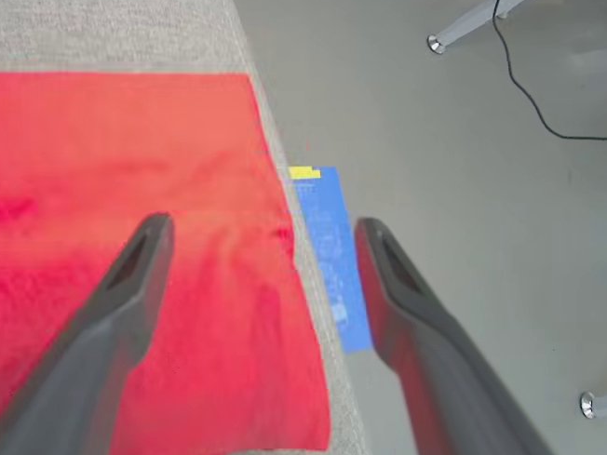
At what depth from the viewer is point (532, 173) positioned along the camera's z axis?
3.285ft

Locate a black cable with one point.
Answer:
[537, 109]

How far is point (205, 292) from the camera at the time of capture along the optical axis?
178mm

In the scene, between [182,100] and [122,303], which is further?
[182,100]

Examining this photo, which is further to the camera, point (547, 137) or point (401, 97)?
point (547, 137)

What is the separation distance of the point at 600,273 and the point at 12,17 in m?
1.103

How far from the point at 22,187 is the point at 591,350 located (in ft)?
3.358

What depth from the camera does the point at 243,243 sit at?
7.56 inches

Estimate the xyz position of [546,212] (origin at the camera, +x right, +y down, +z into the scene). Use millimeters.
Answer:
(487, -32, 985)

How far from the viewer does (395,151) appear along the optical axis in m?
0.854

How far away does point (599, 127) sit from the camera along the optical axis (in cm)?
112.4

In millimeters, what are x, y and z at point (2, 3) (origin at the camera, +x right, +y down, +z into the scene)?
(-128, -96, 172)

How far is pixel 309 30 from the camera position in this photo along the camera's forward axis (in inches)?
33.21

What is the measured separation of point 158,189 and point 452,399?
145mm

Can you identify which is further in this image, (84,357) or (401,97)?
(401,97)

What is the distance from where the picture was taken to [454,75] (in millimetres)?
988

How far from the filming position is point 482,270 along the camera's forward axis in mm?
854
